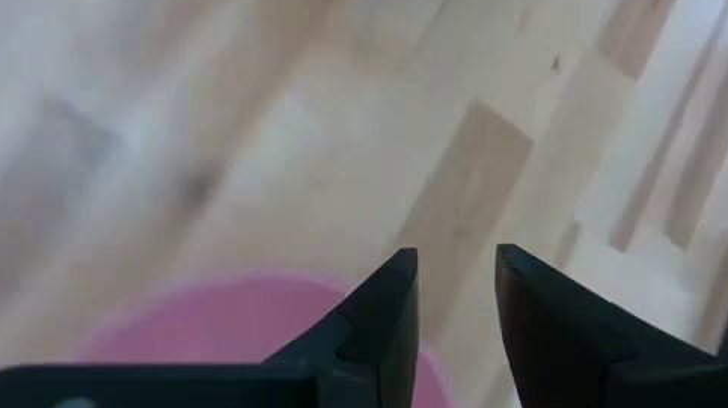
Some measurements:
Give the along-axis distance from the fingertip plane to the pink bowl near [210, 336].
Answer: 8.9 cm
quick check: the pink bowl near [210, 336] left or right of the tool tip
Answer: left
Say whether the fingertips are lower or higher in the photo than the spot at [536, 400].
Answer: higher
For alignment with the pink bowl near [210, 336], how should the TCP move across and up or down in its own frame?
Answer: 10.2 cm left, 8.7 cm down
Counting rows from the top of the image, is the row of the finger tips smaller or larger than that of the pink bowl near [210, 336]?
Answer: smaller
